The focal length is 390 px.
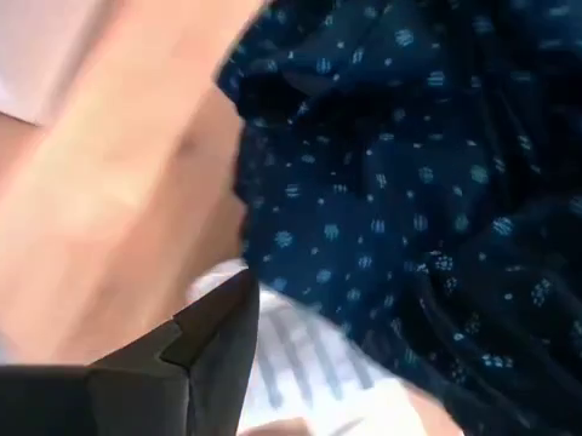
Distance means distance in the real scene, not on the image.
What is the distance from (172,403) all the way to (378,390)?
0.26 meters

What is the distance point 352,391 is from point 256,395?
6.5 centimetres

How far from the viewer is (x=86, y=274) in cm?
27.6

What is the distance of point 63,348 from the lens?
26.3 cm

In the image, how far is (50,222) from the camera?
27.8 centimetres

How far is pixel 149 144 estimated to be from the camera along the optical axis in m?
0.31

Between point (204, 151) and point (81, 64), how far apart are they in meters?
0.12

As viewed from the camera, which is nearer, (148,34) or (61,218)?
(61,218)

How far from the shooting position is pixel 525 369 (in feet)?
0.21

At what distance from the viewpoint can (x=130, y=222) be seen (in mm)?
291

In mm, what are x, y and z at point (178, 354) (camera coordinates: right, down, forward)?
(-18, 22, 62)

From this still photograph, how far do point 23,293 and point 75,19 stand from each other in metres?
0.20

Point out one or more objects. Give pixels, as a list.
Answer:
- dotted cloth [456,182]

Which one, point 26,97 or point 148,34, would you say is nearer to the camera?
point 26,97

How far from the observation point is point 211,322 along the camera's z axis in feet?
0.24

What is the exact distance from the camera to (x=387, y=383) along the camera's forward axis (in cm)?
29.6

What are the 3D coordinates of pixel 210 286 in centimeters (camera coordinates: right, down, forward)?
(-5.8, 4.9, 28.4)
